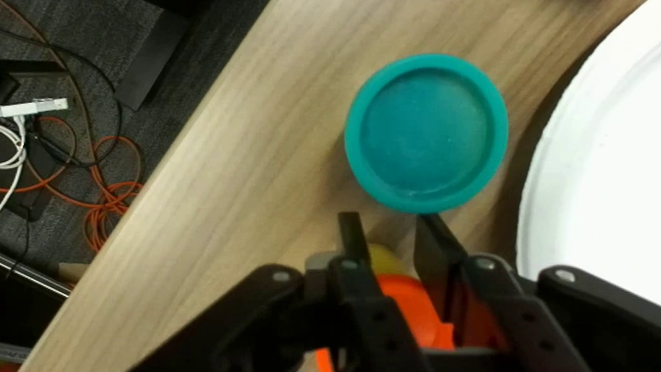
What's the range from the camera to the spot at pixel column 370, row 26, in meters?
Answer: About 0.193 metres.
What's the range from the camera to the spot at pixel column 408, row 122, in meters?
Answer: About 0.154 metres.
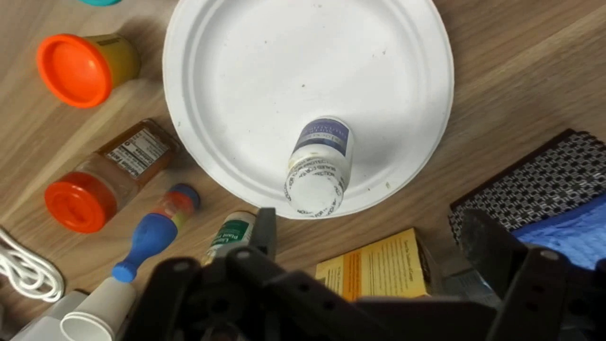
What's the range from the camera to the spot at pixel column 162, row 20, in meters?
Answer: About 0.272 metres.
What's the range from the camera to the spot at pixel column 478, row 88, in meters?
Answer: About 0.260 metres.
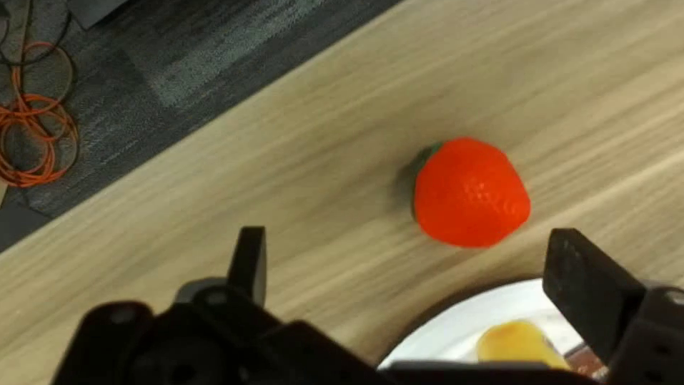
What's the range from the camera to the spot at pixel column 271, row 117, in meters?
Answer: About 0.237 metres.
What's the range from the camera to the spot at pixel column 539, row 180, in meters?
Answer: About 0.258 metres.
